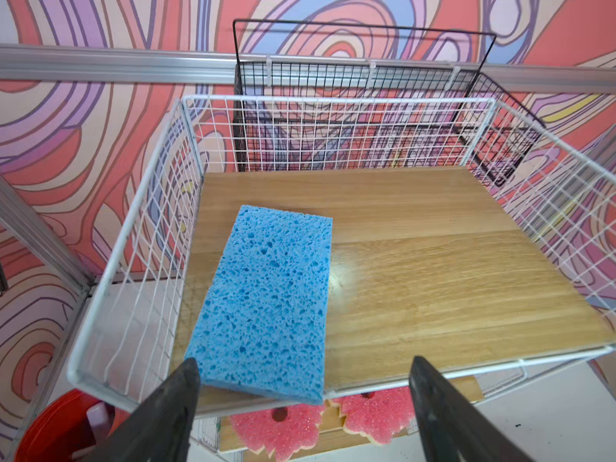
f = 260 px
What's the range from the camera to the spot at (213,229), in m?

0.211m

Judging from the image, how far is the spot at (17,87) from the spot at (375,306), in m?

0.548m

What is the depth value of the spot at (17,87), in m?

0.358m

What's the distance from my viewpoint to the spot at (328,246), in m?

0.188m

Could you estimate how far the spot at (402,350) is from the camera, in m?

0.161m

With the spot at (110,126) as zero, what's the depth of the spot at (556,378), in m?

0.145m

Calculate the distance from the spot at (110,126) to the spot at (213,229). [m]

0.359m

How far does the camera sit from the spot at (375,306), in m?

0.178m

